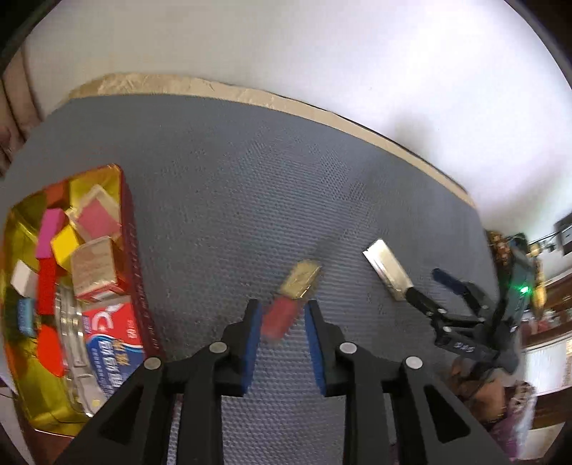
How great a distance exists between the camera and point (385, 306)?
25.6 centimetres

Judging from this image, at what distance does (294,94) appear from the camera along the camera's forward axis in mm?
371

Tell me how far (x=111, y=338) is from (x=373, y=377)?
0.18 m

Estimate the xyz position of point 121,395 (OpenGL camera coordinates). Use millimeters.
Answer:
(-53, -49, -45)

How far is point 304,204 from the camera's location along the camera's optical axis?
27.6cm

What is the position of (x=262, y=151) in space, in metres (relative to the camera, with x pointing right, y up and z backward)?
(-0.026, 0.135, -0.293)

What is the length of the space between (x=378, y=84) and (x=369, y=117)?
0.292ft

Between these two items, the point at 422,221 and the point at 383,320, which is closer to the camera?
the point at 383,320

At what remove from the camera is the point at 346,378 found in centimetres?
6.5

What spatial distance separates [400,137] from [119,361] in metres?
0.63

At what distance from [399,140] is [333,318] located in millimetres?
461

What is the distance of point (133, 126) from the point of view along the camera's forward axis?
0.25 metres

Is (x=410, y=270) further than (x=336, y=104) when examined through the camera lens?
No

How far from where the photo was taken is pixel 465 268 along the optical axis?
352mm

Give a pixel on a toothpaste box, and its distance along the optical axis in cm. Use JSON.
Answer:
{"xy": [114, 343], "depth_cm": 12.4}

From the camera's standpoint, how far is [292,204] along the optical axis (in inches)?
10.67

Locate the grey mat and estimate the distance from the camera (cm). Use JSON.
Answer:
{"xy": [232, 186], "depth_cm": 25.6}

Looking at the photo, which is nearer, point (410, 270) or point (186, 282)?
point (186, 282)

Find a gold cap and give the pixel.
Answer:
(301, 279)

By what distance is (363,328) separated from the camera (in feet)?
0.77
